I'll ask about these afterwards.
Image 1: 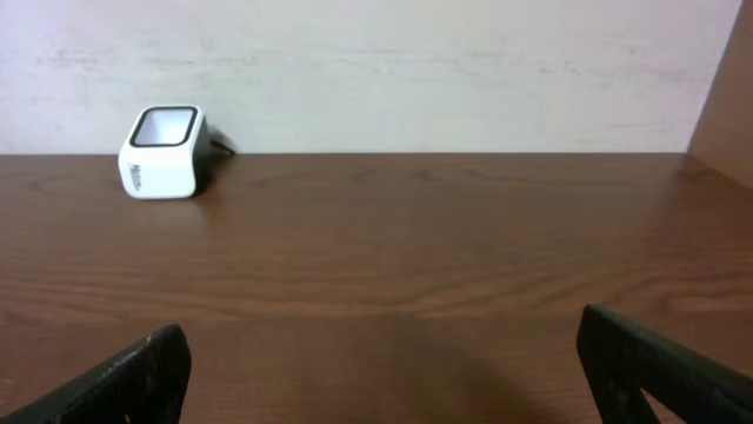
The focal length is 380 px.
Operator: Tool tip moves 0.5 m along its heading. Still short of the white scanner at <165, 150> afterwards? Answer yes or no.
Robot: no
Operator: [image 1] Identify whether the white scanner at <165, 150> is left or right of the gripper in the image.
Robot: left
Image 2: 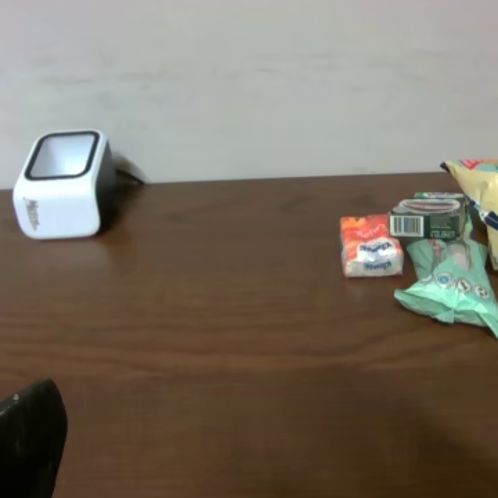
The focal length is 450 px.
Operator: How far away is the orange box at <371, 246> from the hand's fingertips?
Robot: approx. 0.33 m
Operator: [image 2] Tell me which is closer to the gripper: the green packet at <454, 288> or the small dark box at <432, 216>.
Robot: the green packet
